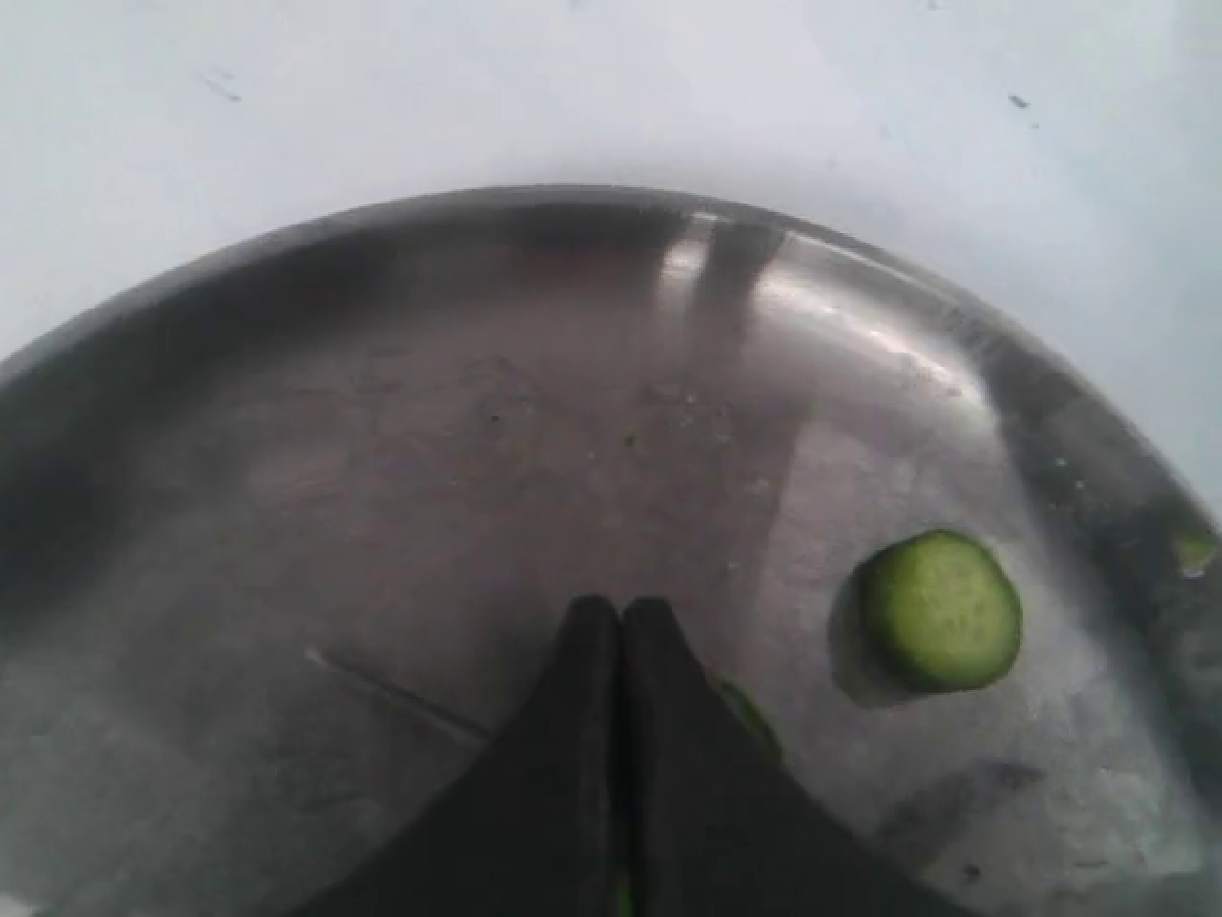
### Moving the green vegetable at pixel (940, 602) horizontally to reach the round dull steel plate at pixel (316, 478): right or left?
left

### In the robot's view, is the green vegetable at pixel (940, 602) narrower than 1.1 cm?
No

